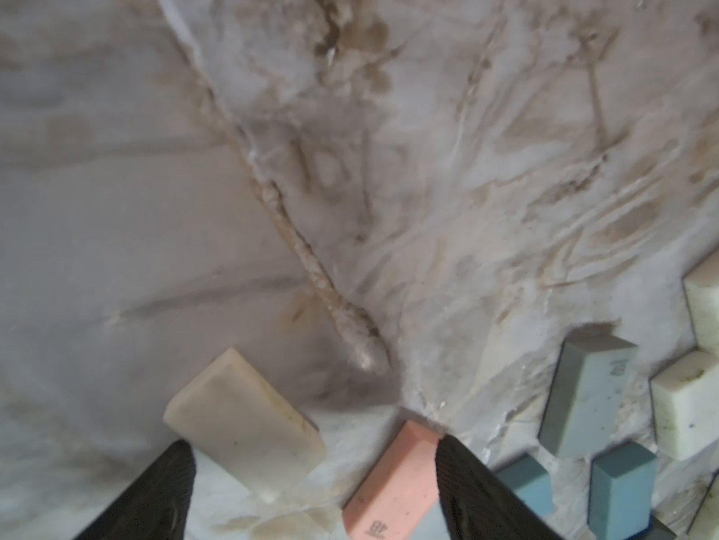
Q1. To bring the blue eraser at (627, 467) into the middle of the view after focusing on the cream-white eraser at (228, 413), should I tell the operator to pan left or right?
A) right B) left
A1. A)

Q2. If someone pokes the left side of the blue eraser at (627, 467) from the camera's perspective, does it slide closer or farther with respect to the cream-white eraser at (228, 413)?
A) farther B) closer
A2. A)

